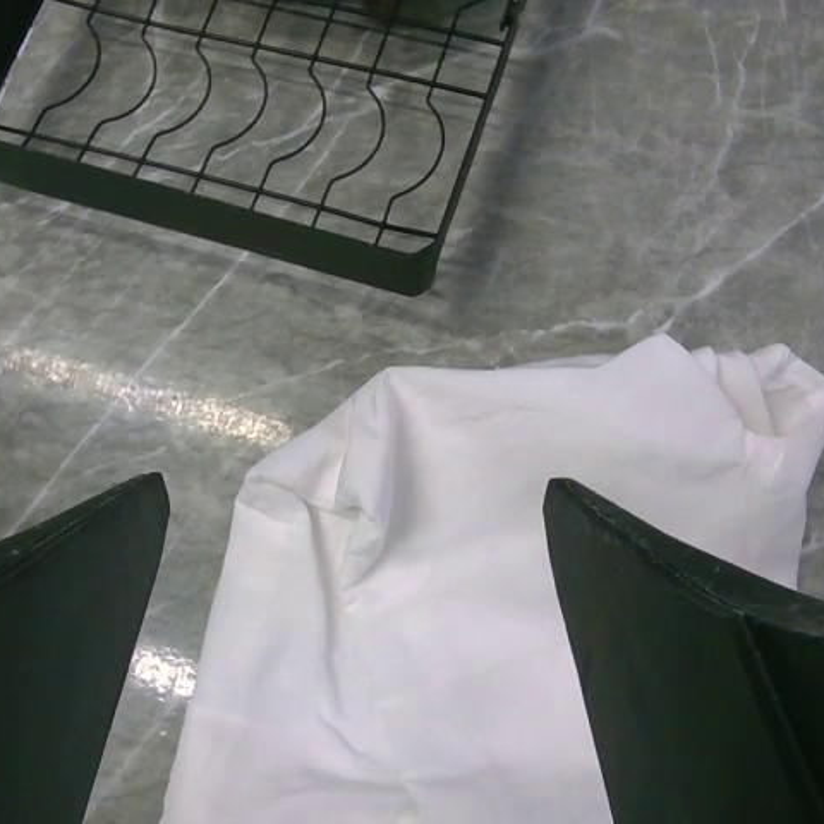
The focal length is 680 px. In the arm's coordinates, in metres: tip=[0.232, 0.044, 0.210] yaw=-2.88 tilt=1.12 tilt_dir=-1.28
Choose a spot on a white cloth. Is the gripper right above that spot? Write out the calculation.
White cloth: pixel (387, 677)
Going straight down, the gripper lands at: (393, 537)
Gap right in the picture ≈ -0.004 m
Gap up in the picture ≈ -0.066 m
Picture right, in the arm's axes = (cos(yaw), sin(yaw)) = (cos(-2.88), sin(-2.88)) = (-0.966, -0.259)
Picture up, in the arm's axes = (-sin(yaw), cos(yaw)) = (0.259, -0.966)
Move = gap right × picture right + gap up × picture up = -0.004 × (-0.966, -0.259) + (-0.066) × (0.259, -0.966) = (-0.013, 0.065) m
Target = tip + move = (0.232, 0.044) + (-0.013, 0.065) = (0.219, 0.109) m
Distance to move = √((-0.013)² + 0.065²) = 0.066 m
Lined up (within 0.02 m)? 0.066 ≥ 0.02, so no
